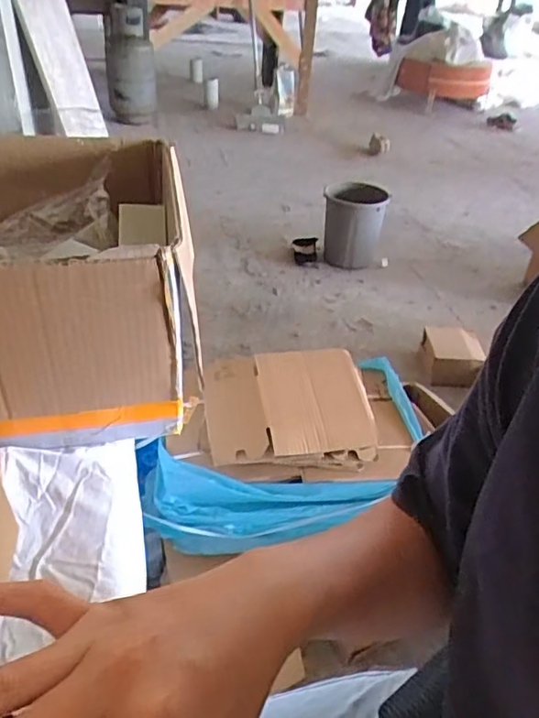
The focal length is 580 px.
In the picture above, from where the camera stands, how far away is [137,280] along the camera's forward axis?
1.627 ft

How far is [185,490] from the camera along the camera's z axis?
34.43 inches

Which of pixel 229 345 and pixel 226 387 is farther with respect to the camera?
pixel 229 345

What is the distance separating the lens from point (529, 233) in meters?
2.217

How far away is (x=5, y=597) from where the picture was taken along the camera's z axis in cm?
23.1

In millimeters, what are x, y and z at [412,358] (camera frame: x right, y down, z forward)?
(459, -1, 1856)

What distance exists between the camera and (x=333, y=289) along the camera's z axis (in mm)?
2242

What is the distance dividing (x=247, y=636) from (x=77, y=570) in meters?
0.290

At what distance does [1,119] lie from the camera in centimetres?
94.2

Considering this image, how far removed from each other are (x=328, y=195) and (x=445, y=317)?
2.392ft

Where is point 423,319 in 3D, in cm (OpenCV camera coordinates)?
(54.8, -14.2, 205.6)

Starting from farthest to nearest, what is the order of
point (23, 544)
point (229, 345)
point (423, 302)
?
point (423, 302) > point (229, 345) > point (23, 544)

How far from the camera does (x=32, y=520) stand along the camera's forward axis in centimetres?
52.1

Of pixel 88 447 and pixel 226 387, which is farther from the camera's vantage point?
pixel 226 387

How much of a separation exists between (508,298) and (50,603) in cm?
235.1

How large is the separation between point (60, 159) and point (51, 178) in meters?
0.034

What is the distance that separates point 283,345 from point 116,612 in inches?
67.40

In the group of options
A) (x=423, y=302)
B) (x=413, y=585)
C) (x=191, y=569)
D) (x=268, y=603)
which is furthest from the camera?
(x=423, y=302)

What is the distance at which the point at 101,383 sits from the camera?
0.556 meters

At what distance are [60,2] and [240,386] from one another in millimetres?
928

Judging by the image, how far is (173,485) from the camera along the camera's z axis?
0.882 meters

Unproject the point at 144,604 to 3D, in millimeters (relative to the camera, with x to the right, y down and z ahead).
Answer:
(-55, 108, 254)

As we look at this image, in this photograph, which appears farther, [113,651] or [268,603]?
[268,603]
